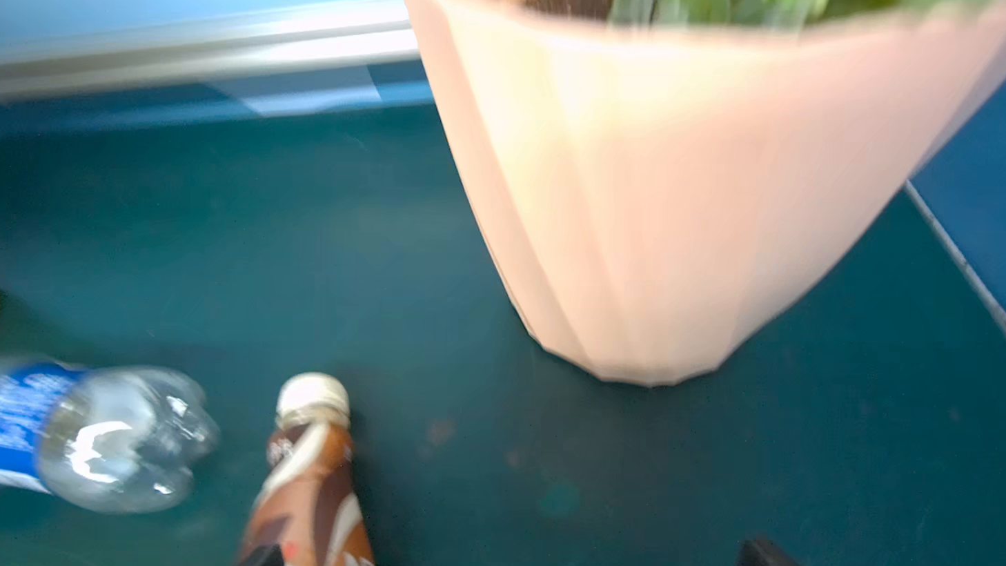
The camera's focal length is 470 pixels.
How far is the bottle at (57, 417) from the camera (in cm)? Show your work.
Physical span ≈ 5.7 cm
Opposite edges: (52, 493), (61, 364)
Span in pixels = √((61 - 52)² + (493 - 364)²) = 129 px
Depth = focal length · physical span / span in pixels = 470 · 5.7 / 129 = 20.8 cm
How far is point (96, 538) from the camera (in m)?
0.233
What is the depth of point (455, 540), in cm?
21.5
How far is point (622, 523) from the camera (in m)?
0.211
